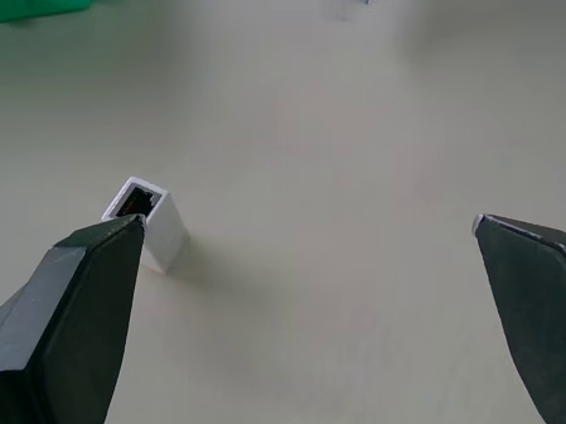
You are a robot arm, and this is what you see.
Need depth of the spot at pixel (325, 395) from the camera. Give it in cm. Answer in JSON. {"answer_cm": 17}
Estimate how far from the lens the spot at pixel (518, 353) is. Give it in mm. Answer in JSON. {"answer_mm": 90}
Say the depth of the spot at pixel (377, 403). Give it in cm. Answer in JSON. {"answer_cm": 17}
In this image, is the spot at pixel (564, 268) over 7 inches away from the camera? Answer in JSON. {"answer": false}
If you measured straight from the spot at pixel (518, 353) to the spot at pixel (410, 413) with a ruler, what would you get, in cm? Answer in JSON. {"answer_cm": 9}
